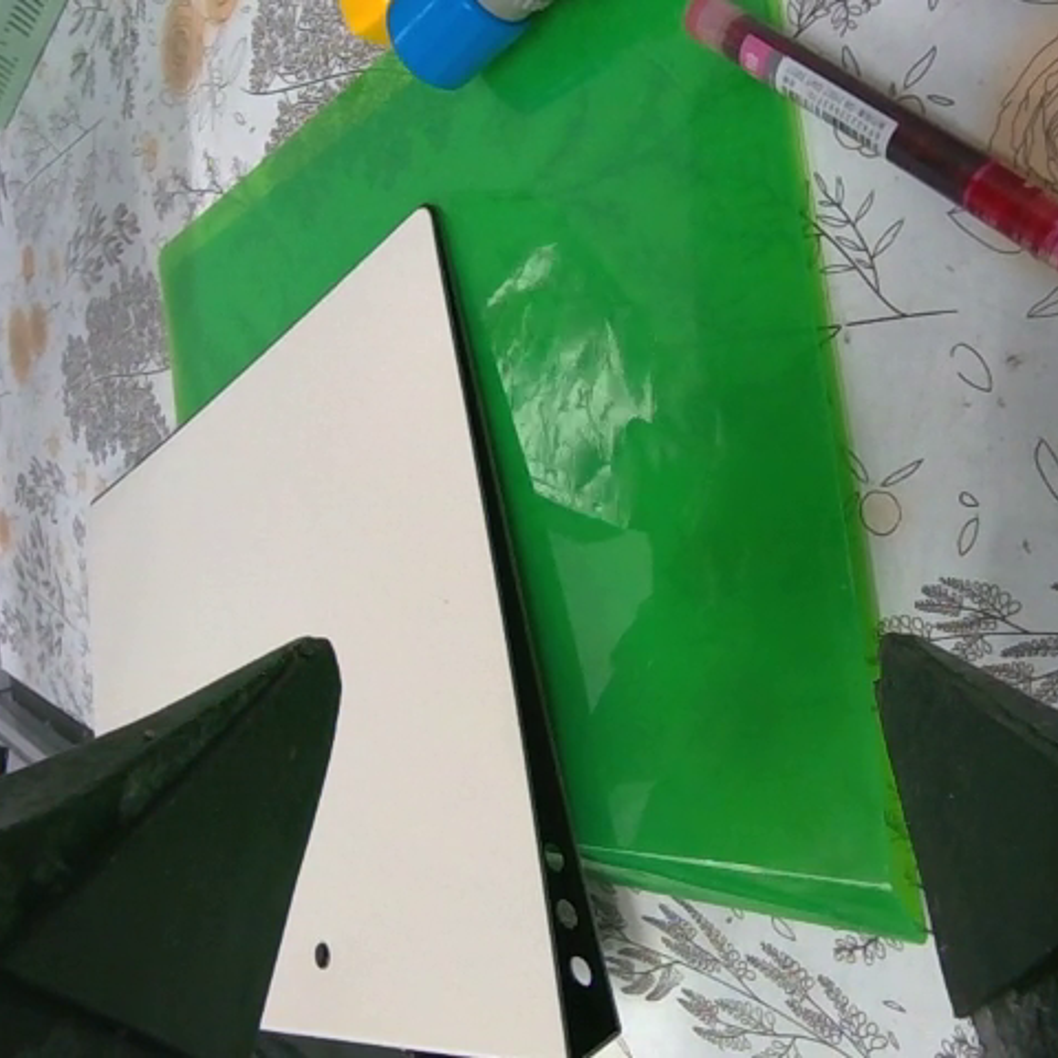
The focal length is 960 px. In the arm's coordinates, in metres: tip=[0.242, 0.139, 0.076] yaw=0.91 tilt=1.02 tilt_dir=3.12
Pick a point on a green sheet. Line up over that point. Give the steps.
Green sheet: at (605, 166)
Where the gripper would land: (846, 595)
Gap right in the image ≈ -0.068 m
Gap up in the image ≈ 0.098 m
Image right, in the arm's axes = (cos(yaw), sin(yaw)) = (cos(0.91), sin(0.91)) = (0.614, 0.790)
Image up, in the arm's axes = (-sin(yaw), cos(yaw)) = (-0.790, 0.614)
Move = gap right · image right + gap up · image up = -0.068 · (0.614, 0.790) + 0.098 · (-0.790, 0.614) = (-0.119, 0.006) m
Target = tip + move = (0.242, 0.139) + (-0.119, 0.006) = (0.123, 0.145) m
Distance to move = √((-0.119)² + 0.006²) = 0.119 m
Lined up to begin with (within 0.02 m)? 0.119 ≥ 0.02, so no
